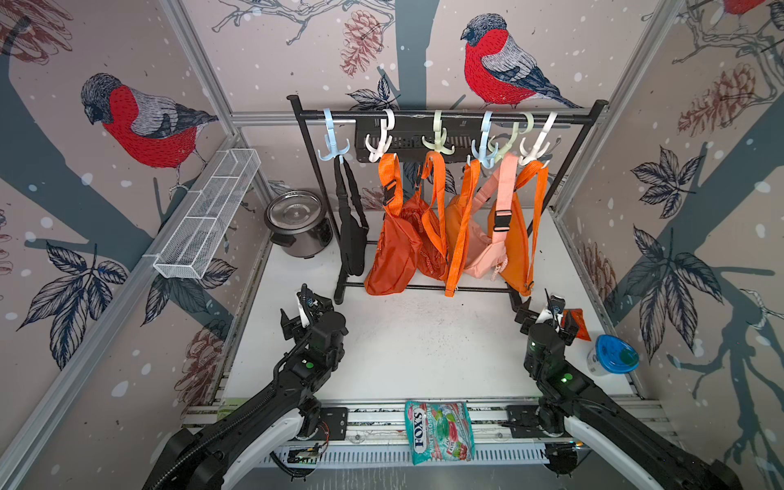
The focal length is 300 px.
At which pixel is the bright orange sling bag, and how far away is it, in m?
(518, 266), 0.899 m
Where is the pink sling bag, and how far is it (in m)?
(487, 258), 0.859 m
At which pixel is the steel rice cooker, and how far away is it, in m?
(300, 214), 1.022 m
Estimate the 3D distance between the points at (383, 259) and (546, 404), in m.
0.533
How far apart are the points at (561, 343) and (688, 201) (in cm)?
43.9
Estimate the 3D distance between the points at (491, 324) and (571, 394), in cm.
33.8
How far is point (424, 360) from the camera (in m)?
0.856
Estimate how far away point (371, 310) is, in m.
0.932
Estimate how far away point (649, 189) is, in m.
0.772
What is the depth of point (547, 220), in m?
1.205
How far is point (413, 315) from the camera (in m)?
0.941
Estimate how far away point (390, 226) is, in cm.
81.6
